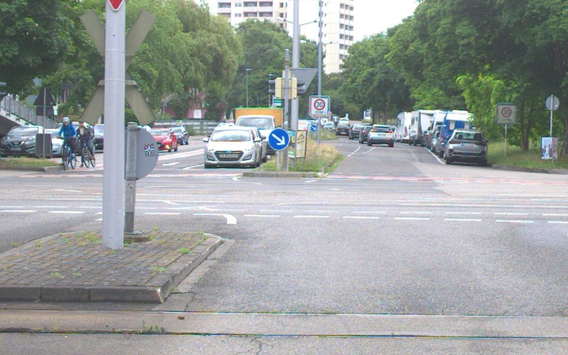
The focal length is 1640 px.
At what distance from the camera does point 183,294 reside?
46.9 feet

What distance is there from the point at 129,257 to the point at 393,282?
2.87 meters

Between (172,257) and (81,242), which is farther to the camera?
(81,242)

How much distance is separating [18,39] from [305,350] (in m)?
41.4

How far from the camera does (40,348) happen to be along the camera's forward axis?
11.0 metres

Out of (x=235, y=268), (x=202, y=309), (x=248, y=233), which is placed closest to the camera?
(x=202, y=309)

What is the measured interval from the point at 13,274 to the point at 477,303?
4.16 m

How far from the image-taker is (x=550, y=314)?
1348cm

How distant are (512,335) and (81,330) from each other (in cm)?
315

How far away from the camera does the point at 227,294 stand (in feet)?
47.1

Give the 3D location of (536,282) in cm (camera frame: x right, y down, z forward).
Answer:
(234, 97, 1519)

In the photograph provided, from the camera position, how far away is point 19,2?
167 feet

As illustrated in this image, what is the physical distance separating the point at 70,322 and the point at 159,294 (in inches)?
55.6

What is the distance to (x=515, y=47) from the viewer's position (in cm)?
7081

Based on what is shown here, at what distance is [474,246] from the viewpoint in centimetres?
1851

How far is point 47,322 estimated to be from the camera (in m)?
12.5

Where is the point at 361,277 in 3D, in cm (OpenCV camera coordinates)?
(73, 94, 1555)

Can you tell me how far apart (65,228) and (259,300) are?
7085mm

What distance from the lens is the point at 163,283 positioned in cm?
1417

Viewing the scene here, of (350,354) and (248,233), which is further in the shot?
(248,233)

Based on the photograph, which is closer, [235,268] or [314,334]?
[314,334]

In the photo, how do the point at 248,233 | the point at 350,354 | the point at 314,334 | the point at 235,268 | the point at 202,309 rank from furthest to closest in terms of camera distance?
the point at 248,233 → the point at 235,268 → the point at 202,309 → the point at 314,334 → the point at 350,354

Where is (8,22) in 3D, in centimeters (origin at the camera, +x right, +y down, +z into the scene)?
(-844, -472, 5065)
